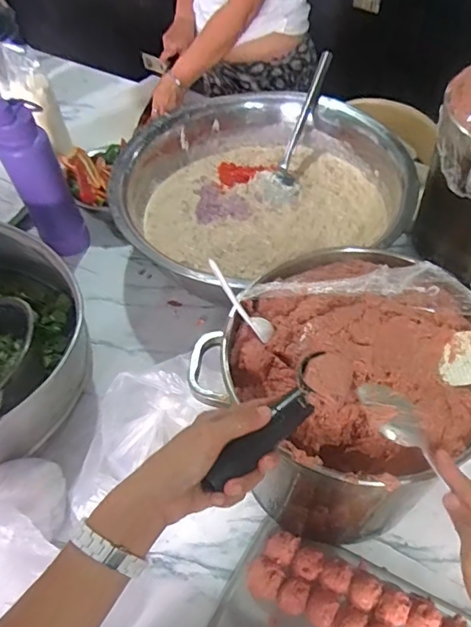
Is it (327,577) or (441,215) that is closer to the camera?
(327,577)

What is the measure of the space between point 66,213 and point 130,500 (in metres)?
0.793

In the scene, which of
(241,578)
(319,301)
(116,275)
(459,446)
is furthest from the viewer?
(116,275)

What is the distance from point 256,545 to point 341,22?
176.4cm

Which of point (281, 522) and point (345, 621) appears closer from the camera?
point (345, 621)

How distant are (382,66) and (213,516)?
1.703m

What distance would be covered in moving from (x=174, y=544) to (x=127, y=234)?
19.73 inches

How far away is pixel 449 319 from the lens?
0.530m

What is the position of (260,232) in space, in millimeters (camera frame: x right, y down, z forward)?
(51, -150, 950)

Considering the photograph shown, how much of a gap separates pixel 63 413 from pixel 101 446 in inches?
6.68

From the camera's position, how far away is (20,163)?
922mm

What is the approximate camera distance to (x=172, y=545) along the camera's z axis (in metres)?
0.668

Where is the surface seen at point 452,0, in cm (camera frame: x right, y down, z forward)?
(67.7, -95.4, 158.3)

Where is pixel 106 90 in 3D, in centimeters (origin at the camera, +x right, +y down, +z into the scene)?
(-35.2, -60.8, 148.7)

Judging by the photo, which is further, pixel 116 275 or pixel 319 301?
pixel 116 275

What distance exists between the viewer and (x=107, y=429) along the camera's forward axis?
0.654 metres

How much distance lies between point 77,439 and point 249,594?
1.303ft

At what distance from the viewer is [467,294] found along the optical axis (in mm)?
548

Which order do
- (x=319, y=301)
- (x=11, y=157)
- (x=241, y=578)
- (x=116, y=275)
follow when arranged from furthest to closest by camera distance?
(x=116, y=275) → (x=11, y=157) → (x=241, y=578) → (x=319, y=301)

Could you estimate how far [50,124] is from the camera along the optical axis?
115.5 cm

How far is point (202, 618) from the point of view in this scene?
2.005ft

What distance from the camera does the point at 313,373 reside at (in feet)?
1.292

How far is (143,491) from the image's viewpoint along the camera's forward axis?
13.18 inches
